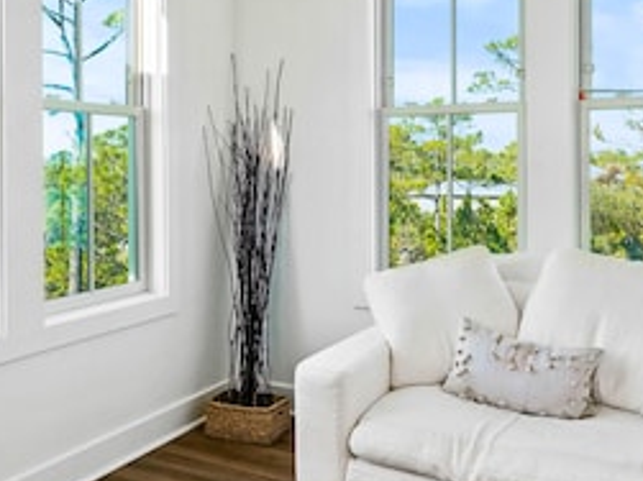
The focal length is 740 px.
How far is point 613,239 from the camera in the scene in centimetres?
312

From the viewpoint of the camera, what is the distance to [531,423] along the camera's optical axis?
242 centimetres

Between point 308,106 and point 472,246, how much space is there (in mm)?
1048

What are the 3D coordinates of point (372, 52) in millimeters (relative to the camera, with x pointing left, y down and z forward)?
(-239, -898, 3409)

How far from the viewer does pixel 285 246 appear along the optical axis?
3702 mm

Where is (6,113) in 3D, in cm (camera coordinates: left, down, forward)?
(111, -45, 252)

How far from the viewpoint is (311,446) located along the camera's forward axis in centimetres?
249

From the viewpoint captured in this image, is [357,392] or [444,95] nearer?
[357,392]

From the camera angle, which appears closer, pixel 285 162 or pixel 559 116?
pixel 559 116

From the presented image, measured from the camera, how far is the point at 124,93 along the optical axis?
3.24 metres

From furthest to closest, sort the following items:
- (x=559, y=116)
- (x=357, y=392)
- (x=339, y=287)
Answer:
(x=339, y=287) → (x=559, y=116) → (x=357, y=392)

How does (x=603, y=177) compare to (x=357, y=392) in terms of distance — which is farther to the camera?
(x=603, y=177)

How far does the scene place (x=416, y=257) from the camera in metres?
3.52

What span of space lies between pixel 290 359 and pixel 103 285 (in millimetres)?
1039

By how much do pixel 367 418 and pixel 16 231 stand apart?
1.38 m

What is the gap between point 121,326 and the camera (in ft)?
10.3

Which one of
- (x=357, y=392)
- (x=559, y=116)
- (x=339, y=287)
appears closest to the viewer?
(x=357, y=392)

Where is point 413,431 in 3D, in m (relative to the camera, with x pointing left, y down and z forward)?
(-0.28, 0.57, 2.38)

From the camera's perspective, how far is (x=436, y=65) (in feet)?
11.0

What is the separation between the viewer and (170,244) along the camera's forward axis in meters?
3.41

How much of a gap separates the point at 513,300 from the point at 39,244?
1812mm

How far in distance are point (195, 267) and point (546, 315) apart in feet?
5.49

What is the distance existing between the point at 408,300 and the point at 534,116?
3.21 feet
